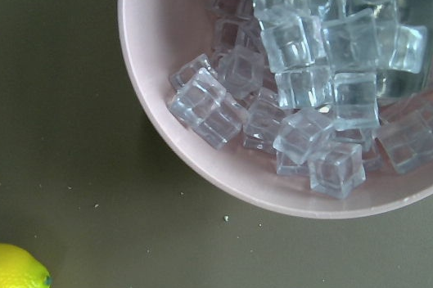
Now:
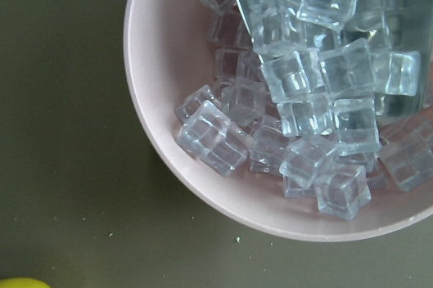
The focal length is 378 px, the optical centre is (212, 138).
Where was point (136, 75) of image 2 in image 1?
[129, 33]
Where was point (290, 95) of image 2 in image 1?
[289, 65]
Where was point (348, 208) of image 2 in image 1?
[341, 187]
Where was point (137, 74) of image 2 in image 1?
[130, 33]
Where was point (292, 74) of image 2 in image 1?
[293, 43]
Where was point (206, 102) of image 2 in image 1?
[202, 70]
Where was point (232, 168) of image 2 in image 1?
[224, 140]
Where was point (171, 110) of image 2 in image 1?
[165, 78]
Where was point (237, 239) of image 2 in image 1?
[226, 218]
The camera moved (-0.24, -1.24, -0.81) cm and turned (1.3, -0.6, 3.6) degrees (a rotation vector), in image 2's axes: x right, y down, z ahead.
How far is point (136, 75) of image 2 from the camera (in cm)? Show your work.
In image 1: (129, 33)
Lens distortion: small
Corrected for the turn = (129, 33) rotated by (-1.3, 0.6, -3.6) degrees = (128, 48)
Parallax in y = 48 - 75 = -27 px
Pixels from centre = 48 - 138 = -90 px
Depth = (focal length * move down - pixels from centre * move ahead) / parallax = (378 * (-1.24) - (-90) * (-0.81)) / (-27) = (-468.72 - 72.9) / (-27) = -541.62 / (-27) = 20.1 cm
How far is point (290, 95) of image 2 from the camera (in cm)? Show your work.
In image 1: (289, 65)
Lens distortion: small
Corrected for the turn = (289, 65) rotated by (-1.3, 0.6, -3.6) degrees = (288, 69)
Parallax in y = 69 - 95 = -26 px
Pixels from centre = 69 - 138 = -69 px
Depth = (focal length * move down - pixels from centre * move ahead) / parallax = (378 * (-1.24) - (-69) * (-0.81)) / (-26) = (-468.72 - 55.89) / (-26) = -524.61 / (-26) = 20.2 cm
